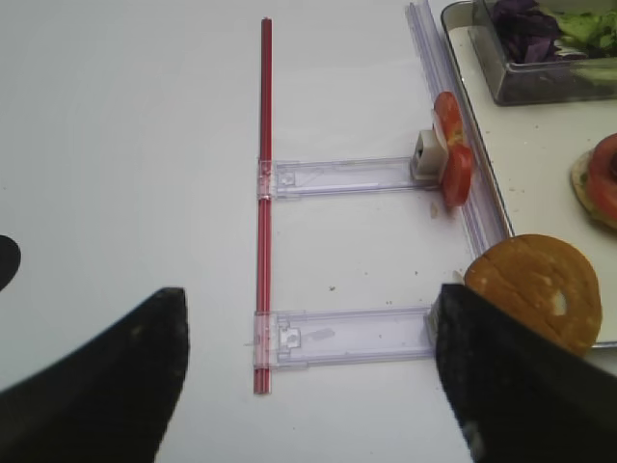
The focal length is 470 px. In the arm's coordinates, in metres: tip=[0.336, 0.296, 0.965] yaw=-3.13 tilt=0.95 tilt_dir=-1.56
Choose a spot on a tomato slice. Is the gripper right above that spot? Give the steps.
Tomato slice: pixel (601, 182)
Where the gripper would land: (310, 438)
Gap right in the picture ≈ 0.220 m
Gap up in the picture ≈ 0.168 m
Picture right, in the arm's axes = (cos(yaw), sin(yaw)) = (cos(-3.13), sin(-3.13)) = (-1.000, -0.012)
Picture up, in the arm's axes = (-sin(yaw), cos(yaw)) = (0.012, -1.000)
Move = gap right × picture right + gap up × picture up = 0.220 × (-1.000, -0.012) + 0.168 × (0.012, -1.000) = (-0.218, -0.171) m
Target = tip + move = (0.336, 0.296) + (-0.218, -0.171) = (0.118, 0.125) m
Length of the move = √((-0.218)² + (-0.171)²) = 0.277 m
Lined up (within 0.02 m)? 0.277 ≥ 0.02, so no
